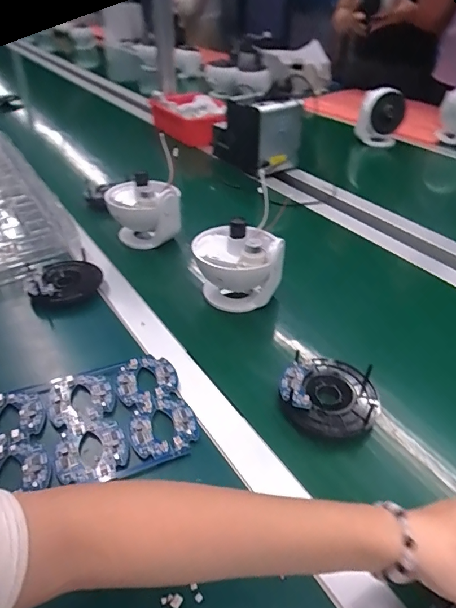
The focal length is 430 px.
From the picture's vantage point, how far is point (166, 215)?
26.68 inches

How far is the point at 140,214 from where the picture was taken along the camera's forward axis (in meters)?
0.699

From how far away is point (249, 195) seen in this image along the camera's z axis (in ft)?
3.654

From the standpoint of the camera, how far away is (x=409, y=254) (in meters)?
0.961

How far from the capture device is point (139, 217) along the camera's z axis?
2.322 ft

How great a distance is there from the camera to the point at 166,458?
0.398 m

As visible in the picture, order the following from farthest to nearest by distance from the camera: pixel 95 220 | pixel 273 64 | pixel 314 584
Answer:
pixel 273 64 → pixel 95 220 → pixel 314 584

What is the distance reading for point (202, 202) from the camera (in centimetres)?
108.2

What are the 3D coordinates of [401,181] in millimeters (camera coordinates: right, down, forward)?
(594, -418, 1466)

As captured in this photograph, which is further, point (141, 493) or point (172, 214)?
point (172, 214)

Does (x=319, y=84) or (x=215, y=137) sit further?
(x=319, y=84)

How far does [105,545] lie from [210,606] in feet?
0.363

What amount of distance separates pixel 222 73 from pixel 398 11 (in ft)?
2.229

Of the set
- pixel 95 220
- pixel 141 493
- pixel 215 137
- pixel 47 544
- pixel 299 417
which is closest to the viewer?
pixel 47 544

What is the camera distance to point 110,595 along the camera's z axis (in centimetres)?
30.6

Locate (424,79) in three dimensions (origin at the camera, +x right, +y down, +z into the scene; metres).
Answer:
(0.817, -0.932, 1.779)

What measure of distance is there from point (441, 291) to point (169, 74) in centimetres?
112.4

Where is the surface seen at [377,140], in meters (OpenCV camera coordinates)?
(0.434, -0.475, 1.245)

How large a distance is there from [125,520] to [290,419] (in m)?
0.214

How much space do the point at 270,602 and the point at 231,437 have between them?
0.427 meters

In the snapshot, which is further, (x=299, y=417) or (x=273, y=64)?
(x=273, y=64)

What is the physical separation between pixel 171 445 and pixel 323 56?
82.49 inches

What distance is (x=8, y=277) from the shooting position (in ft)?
2.030
